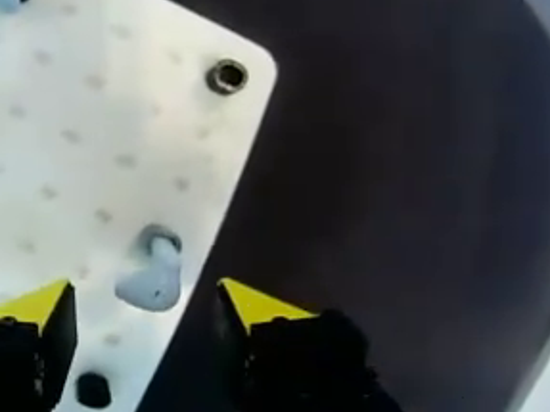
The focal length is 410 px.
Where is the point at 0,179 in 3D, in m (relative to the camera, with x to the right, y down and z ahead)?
(-0.084, -0.006, 0.105)

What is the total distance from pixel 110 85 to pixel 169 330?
8.7cm

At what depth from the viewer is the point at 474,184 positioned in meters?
0.219

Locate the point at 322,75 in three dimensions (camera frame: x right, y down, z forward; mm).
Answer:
(22, -53, 164)

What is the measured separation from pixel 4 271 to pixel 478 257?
242mm

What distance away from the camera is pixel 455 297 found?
0.723 ft

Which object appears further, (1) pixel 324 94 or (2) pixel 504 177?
(2) pixel 504 177

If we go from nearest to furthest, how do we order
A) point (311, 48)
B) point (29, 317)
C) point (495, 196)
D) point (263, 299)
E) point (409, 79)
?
1. point (29, 317)
2. point (263, 299)
3. point (311, 48)
4. point (409, 79)
5. point (495, 196)

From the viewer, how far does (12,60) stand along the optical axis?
102 millimetres

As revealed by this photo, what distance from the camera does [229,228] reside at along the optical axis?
149mm

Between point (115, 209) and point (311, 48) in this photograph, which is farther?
point (311, 48)

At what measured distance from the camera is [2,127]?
0.340 feet

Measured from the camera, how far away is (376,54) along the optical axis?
17.7 cm

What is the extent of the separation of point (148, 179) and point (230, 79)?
0.044m

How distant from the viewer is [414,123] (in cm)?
19.1

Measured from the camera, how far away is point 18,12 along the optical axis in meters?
0.101

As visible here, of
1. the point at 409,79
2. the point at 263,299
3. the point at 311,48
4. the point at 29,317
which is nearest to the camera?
the point at 29,317

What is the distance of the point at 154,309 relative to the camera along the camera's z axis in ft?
0.335

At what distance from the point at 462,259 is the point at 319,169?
11.8 cm

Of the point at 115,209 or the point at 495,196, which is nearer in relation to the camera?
the point at 115,209

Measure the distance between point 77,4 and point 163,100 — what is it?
0.045 metres

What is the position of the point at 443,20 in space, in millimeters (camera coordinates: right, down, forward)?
(103, -98, 201)

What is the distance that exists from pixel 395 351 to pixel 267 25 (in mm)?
171
